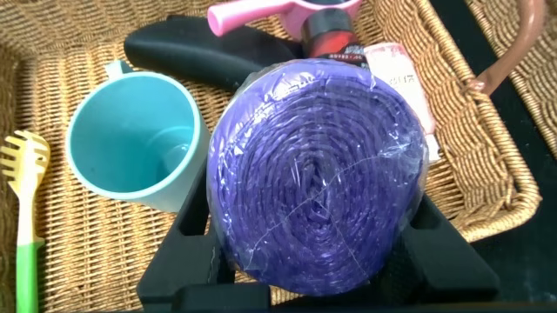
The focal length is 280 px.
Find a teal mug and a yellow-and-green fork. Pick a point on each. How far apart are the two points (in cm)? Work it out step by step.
Teal mug: at (130, 143), depth ≈ 21.5 cm
Yellow-and-green fork: at (24, 216), depth ≈ 23.0 cm
Offset across the image ≈ 11.4 cm
Depth offset = 23.0 - 21.5 = 1.5 cm
Distance = sqrt(offset across the image^2 + depth offset^2) = sqrt(11.4^2 + 1.5^2) = 11.5 cm
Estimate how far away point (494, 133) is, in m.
0.20
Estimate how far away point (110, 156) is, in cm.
19.3
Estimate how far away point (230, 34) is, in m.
0.26
